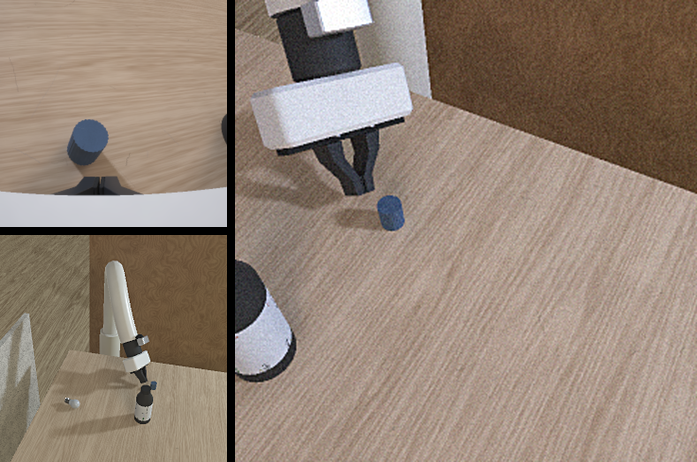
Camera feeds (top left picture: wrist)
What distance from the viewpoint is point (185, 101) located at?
0.685 feet

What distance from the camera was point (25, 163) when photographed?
141mm

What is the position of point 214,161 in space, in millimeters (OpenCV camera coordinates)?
(81, 40, 185)

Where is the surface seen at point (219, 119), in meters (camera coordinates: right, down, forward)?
(0.097, 0.006, 0.212)

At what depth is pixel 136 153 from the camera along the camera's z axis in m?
0.169

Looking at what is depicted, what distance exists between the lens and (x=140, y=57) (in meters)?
0.219

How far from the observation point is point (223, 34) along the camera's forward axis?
0.300 metres

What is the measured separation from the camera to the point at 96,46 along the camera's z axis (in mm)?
209

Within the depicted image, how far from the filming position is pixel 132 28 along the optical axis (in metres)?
0.239

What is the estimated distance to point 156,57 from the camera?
226 mm

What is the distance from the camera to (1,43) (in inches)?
7.07

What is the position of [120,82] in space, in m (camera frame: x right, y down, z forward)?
(0.006, -0.025, 0.196)
